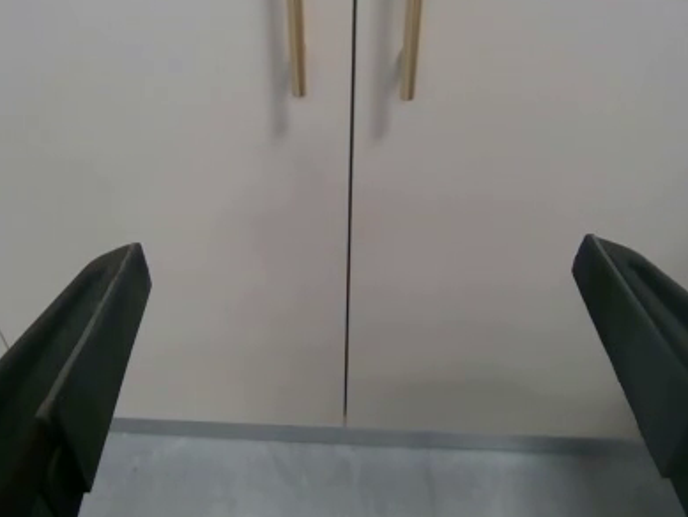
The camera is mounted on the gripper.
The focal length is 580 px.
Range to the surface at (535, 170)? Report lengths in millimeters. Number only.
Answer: 526
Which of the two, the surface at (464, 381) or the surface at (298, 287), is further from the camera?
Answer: surface at (464, 381)
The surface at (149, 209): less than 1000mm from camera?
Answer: Yes
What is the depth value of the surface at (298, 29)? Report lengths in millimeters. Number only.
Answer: 425
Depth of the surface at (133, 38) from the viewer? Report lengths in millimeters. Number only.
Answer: 455
